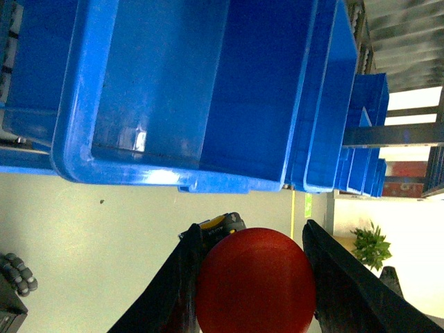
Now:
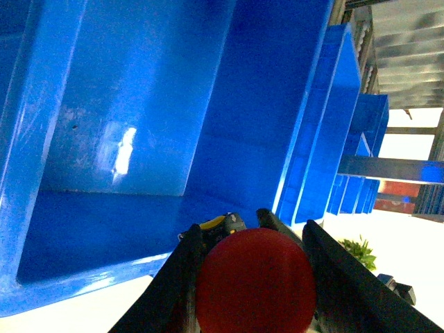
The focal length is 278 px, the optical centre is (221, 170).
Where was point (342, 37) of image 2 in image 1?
[335, 5]
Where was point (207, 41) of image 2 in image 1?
[210, 16]
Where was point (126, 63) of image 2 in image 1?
[143, 32]
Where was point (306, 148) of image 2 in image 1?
[310, 112]
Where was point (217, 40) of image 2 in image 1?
[219, 16]
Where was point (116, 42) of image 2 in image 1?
[134, 13]
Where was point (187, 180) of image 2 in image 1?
[202, 147]
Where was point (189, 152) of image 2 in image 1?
[202, 119]
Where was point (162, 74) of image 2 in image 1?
[174, 45]
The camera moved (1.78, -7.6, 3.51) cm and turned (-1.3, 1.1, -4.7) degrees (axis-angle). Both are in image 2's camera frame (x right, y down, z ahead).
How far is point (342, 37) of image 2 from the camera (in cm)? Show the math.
Match in image 1: (335, 5)
Lens distortion: small
With the camera's turn undone = (335, 5) rotated by (1.3, -1.1, 4.7) degrees = (344, 8)
Parallax in y = 8 − 37 = -29 px
Pixels from centre = 8 − 170 = -162 px
Depth = (focal length × move down − pixels from centre × move ahead) ÷ parallax = (278 × (-7.6) − (-162) × 3.51) ÷ (-29) = (-2112.8 − (-568.62)) ÷ (-29) = -1544.18 ÷ (-29) = 53.2 cm
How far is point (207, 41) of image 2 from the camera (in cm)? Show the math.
Match in image 1: (210, 16)
Lens distortion: small
With the camera's turn undone = (210, 16) rotated by (1.3, -1.1, 4.7) degrees = (218, 7)
Parallax in y = 7 − 41 = -34 px
Pixels from centre = 7 − 170 = -163 px
Depth = (focal length × move down − pixels from centre × move ahead) ÷ parallax = (278 × (-7.6) − (-163) × 3.51) ÷ (-34) = (-2112.8 − (-572.13)) ÷ (-34) = -1540.67 ÷ (-34) = 45.3 cm
